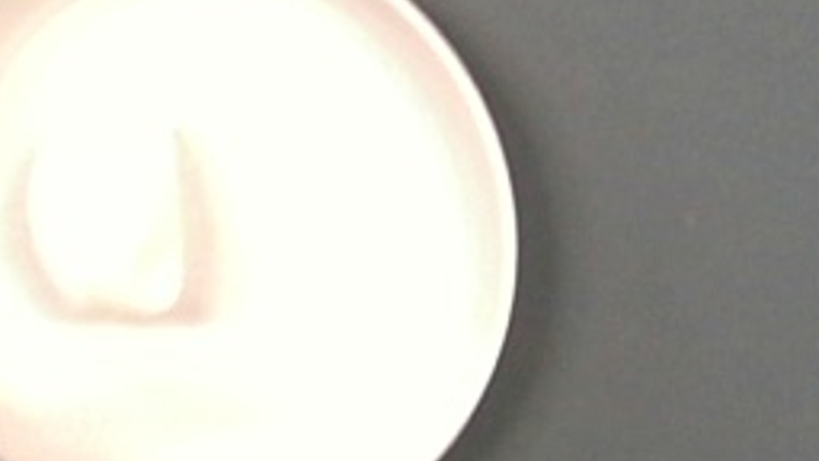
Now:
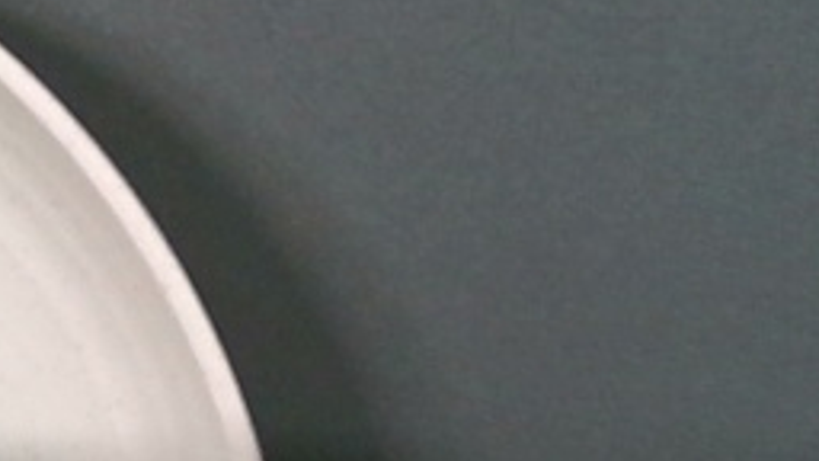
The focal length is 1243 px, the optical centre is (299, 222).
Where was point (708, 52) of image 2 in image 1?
[709, 15]
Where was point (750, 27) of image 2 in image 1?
[729, 5]
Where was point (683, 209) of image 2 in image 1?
[692, 85]
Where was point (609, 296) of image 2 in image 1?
[656, 123]
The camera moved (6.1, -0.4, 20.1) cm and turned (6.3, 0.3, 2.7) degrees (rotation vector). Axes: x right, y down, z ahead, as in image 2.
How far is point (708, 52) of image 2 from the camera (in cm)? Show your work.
Same point in image 1: (709, 15)
Lens distortion: small
Corrected for the turn = (709, 15) rotated by (-6.3, -0.3, -2.7) degrees = (690, 135)
Disparity in y = 135 - 52 = 83 px
Pixels from centre = 135 - 222 = -87 px
Depth = (focal length * move down - pixels from centre * move ahead) / disparity = (1243 * (-0.4) - (-87) * 20.1) / 83 = (-497.2 - (-1748.7)) / 83 = 1251.5 / 83 = 15.1 cm
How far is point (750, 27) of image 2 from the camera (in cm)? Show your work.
Same point in image 1: (729, 5)
Lens distortion: small
Corrected for the turn = (729, 5) rotated by (-6.3, -0.3, -2.7) degrees = (709, 124)
Disparity in y = 124 - 27 = 97 px
Pixels from centre = 124 - 222 = -98 px
Depth = (focal length * move down - pixels from centre * move ahead) / disparity = (1243 * (-0.4) - (-98) * 20.1) / 97 = (-497.2 - (-1969.8)) / 97 = 1472.6 / 97 = 15.2 cm
